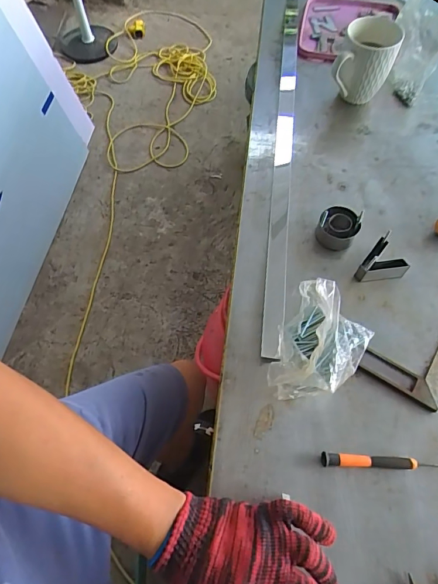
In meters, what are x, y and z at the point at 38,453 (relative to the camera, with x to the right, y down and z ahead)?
(-0.134, 0.120, 0.299)

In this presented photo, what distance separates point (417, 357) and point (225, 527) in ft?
0.950

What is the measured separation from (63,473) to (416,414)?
367mm

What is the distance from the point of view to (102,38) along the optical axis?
1980 mm

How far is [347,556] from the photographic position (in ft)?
1.273

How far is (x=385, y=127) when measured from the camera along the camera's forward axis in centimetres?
66.5

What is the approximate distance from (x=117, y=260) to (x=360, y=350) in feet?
3.634

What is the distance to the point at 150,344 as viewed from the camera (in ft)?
4.255

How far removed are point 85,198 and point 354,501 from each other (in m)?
1.420

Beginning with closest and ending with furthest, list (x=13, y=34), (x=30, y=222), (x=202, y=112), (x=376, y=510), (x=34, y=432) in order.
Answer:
(x=34, y=432) < (x=376, y=510) < (x=13, y=34) < (x=30, y=222) < (x=202, y=112)

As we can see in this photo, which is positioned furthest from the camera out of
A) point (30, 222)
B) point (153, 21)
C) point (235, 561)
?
point (153, 21)

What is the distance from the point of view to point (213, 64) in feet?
7.180

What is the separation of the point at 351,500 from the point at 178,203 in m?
1.288

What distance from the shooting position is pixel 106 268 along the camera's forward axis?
56.26 inches

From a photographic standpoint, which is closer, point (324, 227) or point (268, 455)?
point (268, 455)

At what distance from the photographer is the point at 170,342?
130.0 centimetres

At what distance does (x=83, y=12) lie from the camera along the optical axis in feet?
5.788

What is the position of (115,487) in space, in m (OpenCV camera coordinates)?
(-0.085, 0.161, 0.333)

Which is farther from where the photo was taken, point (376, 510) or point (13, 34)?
point (13, 34)

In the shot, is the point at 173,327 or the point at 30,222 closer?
the point at 173,327

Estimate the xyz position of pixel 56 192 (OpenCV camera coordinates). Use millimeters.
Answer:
(-630, -385, 1565)

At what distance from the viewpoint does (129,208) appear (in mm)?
1537

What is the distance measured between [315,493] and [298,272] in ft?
0.875
